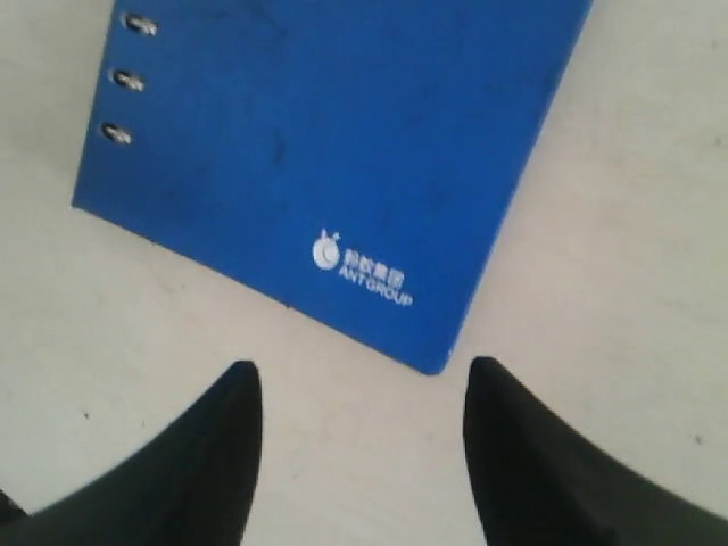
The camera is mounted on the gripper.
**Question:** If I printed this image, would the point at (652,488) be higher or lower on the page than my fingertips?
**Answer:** lower

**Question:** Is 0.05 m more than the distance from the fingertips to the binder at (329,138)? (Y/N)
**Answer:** N

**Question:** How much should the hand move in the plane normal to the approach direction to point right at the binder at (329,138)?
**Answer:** left 0.009 m, up 0.042 m

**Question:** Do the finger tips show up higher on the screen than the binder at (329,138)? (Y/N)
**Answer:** N

